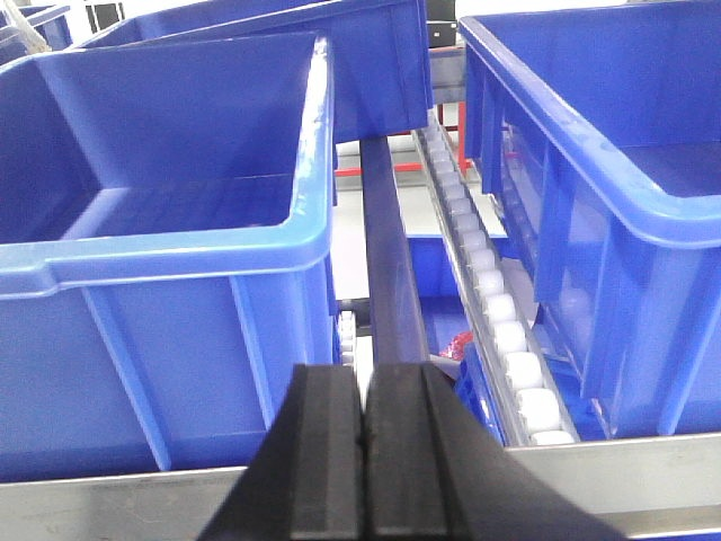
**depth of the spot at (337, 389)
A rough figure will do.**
about 10 cm

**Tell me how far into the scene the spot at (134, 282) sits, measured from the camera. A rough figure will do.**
about 25 cm

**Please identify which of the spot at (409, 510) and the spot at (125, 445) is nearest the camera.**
the spot at (409, 510)

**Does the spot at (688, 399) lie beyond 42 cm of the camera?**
nope

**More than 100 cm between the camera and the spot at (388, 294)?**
nope

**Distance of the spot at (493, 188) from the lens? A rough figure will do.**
about 59 cm

